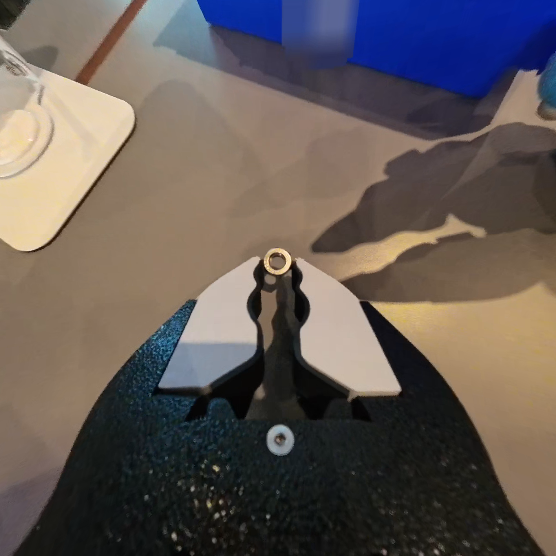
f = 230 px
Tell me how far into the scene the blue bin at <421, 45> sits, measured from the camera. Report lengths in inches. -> From the viewpoint of this photo, the blue bin at <421, 45> is 6.3 in away.
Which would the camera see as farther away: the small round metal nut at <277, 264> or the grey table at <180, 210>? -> Seen from the camera, of the small round metal nut at <277, 264> and the grey table at <180, 210> the further one is the grey table.
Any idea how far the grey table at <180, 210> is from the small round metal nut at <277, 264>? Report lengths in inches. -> Going straight from the grey table at <180, 210> to the small round metal nut at <277, 264> covers 4.1 in.
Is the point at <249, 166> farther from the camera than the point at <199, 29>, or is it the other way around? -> Of the point at <249, 166> and the point at <199, 29>, the more remote from the camera is the point at <199, 29>.
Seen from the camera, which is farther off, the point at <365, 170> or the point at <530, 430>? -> Of the point at <365, 170> and the point at <530, 430>, the one sitting further away is the point at <365, 170>.
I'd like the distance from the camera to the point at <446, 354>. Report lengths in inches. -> The image puts the point at <446, 354> at a depth of 5.5 in.
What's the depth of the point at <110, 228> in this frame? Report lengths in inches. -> The distance between the lens and the point at <110, 228> is 7.9 in.
